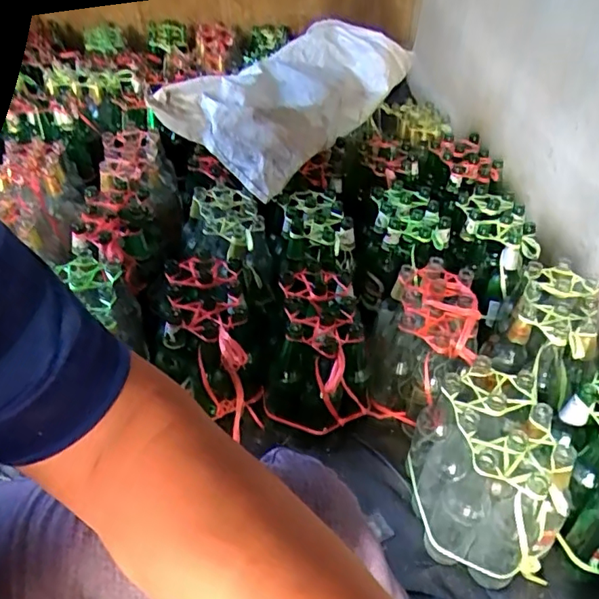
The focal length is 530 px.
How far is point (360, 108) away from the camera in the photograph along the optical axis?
1.31 m

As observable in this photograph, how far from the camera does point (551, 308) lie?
96.5cm

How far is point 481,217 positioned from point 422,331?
0.39 meters

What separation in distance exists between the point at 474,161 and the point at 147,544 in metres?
1.23

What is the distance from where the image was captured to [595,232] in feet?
3.58

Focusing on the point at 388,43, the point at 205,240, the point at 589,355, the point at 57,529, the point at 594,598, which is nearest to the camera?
the point at 57,529

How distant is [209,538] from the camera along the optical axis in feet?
0.93

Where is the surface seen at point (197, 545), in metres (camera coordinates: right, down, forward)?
(-0.054, 0.131, 0.284)

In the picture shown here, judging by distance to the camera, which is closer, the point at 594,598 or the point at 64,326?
the point at 64,326

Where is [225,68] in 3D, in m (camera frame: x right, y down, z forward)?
(-0.232, -0.731, 1.684)

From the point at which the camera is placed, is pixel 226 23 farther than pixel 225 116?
Yes

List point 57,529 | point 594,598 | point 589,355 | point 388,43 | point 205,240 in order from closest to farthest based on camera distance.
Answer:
point 57,529 < point 594,598 < point 589,355 < point 205,240 < point 388,43

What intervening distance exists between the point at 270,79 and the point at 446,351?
812 millimetres

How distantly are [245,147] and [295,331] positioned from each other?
0.49 meters

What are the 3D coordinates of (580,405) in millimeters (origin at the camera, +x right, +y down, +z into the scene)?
(429, 162, 815)

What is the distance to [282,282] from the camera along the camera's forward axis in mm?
981

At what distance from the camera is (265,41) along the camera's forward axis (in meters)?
1.86

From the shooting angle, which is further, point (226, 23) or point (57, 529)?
point (226, 23)

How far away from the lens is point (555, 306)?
974 millimetres

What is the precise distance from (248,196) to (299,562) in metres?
0.97

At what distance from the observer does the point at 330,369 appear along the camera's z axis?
873mm

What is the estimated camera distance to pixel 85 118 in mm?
1471

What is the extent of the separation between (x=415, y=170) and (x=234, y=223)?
0.51m
